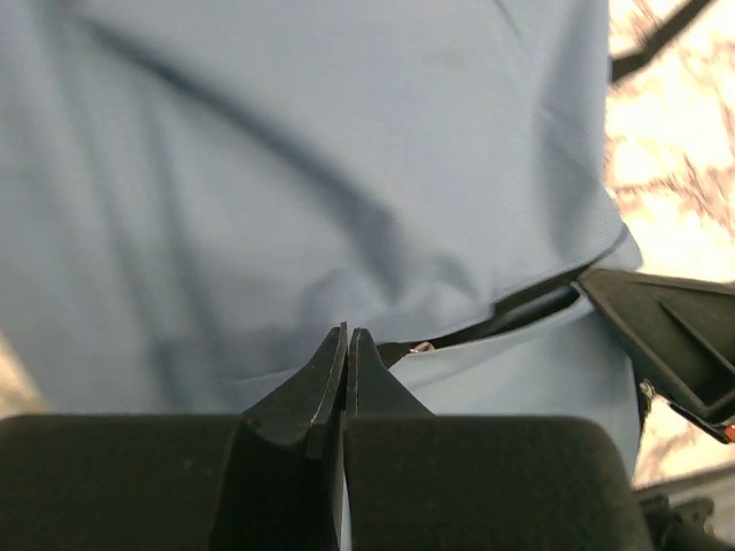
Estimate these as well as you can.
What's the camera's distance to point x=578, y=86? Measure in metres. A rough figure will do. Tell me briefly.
Maybe 0.22 meters.

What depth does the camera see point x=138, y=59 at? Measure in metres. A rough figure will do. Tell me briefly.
Looks like 0.17 meters.

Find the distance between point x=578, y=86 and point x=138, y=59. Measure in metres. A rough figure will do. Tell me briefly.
Estimated: 0.20 meters.

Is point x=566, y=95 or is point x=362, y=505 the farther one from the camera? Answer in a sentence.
It would be point x=566, y=95.

